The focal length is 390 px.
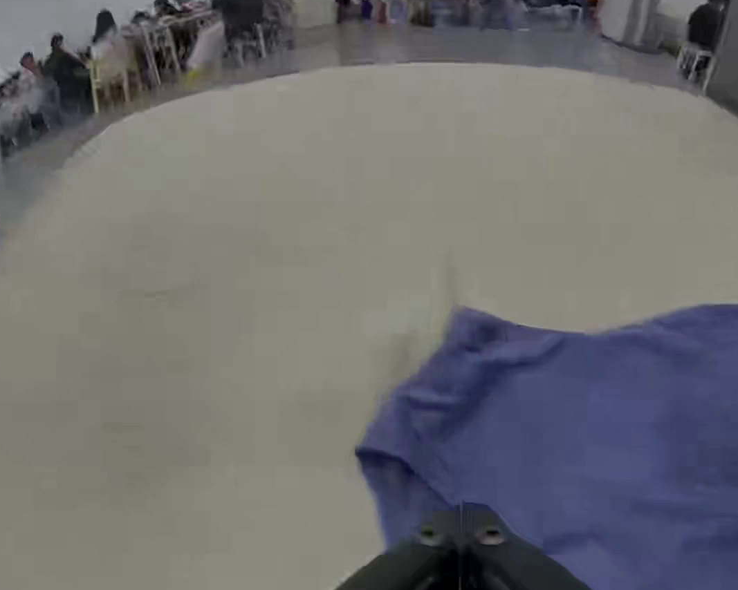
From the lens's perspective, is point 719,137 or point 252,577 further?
point 719,137

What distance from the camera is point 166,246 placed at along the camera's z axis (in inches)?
18.40

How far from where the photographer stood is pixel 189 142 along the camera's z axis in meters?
0.741

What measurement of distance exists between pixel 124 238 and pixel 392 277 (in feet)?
1.349

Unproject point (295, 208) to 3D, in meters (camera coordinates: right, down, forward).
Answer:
(-0.092, -0.106, 0.477)

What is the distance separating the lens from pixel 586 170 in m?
0.482

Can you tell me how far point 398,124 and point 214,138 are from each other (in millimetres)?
368

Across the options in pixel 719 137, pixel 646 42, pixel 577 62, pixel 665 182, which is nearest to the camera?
pixel 665 182

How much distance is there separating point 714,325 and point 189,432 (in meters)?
0.459

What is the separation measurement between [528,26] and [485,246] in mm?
6670

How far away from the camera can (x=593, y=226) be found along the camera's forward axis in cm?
38.6

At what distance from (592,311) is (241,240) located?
0.378 m

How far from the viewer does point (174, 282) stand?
413mm

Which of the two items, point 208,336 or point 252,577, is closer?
point 252,577

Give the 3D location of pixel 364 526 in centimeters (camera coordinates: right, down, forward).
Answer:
(-0.8, 14.0, 21.3)

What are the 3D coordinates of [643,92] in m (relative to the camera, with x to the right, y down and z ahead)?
(0.708, -0.589, 0.808)

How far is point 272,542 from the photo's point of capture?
21.3cm

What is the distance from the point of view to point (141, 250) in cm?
47.5

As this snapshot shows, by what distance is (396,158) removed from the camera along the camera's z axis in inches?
21.33

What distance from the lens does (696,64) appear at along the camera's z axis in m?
3.115

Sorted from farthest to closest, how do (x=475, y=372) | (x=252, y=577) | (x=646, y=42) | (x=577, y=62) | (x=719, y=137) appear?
(x=646, y=42) > (x=577, y=62) > (x=719, y=137) > (x=475, y=372) > (x=252, y=577)

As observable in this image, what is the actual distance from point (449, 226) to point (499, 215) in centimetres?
6.0

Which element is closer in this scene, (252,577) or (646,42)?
(252,577)
